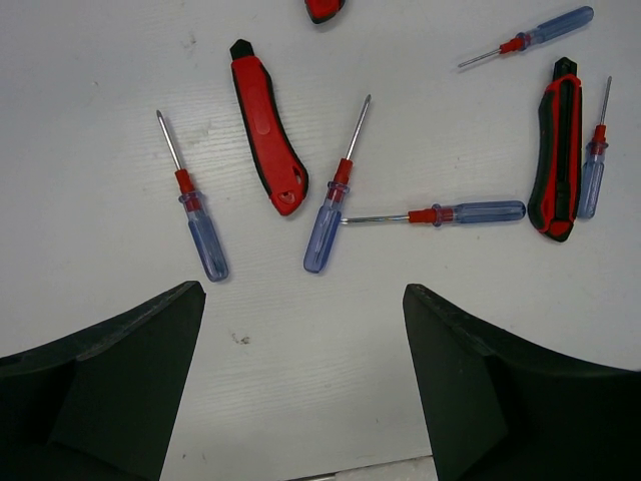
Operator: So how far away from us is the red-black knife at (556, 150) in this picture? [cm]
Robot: about 33.8 centimetres
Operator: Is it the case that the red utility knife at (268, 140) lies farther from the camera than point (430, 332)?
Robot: yes
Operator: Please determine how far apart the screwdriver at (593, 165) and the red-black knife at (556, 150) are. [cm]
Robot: about 3.9 centimetres
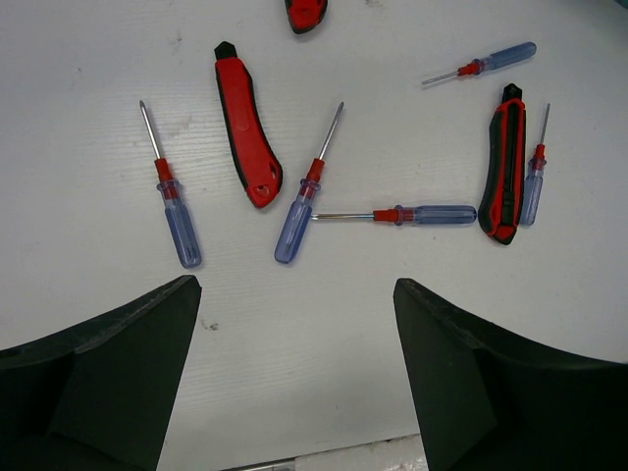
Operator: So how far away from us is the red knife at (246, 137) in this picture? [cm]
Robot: about 34.4 centimetres
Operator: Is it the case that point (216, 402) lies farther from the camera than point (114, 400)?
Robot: yes
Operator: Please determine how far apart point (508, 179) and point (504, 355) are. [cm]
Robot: about 35.3 centimetres
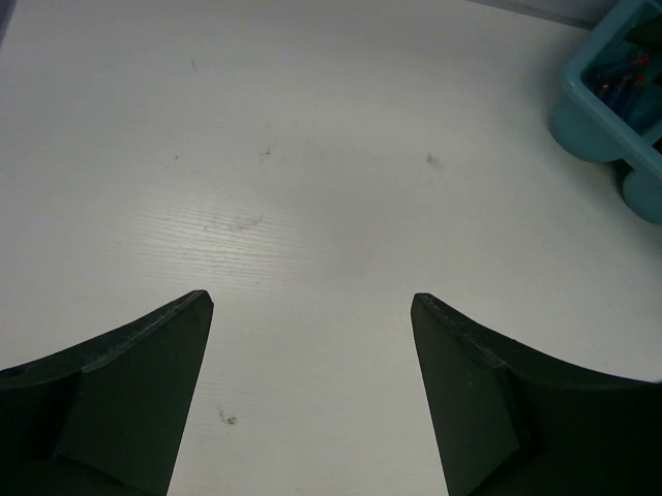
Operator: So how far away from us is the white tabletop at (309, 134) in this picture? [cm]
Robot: about 45.4 centimetres
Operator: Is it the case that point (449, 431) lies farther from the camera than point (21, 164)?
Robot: no
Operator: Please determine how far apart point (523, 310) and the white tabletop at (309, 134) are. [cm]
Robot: about 31.0 centimetres
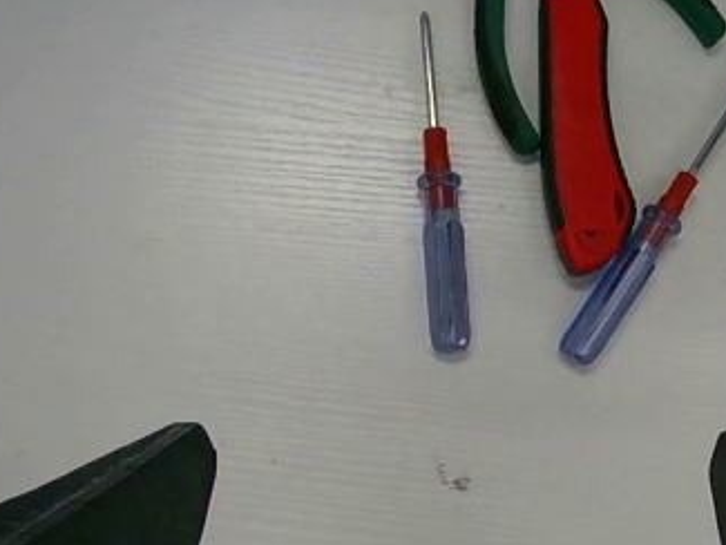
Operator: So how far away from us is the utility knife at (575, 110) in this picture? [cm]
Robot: about 39.4 centimetres
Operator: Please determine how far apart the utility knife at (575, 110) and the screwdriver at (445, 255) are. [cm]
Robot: about 8.9 centimetres
